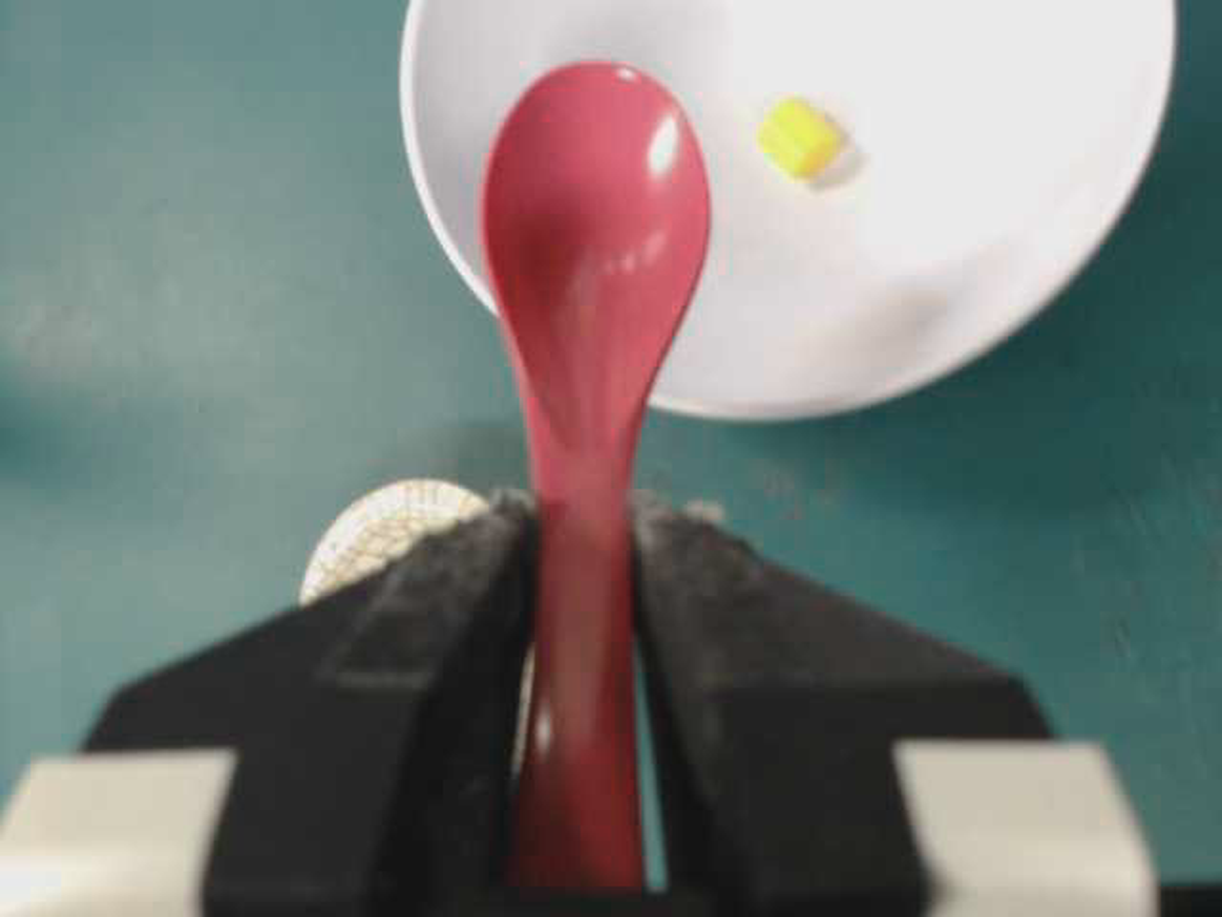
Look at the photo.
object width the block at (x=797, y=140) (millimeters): 18
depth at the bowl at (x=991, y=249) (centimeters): 26
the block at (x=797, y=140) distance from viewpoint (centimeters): 28
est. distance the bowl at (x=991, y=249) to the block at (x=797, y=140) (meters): 0.05
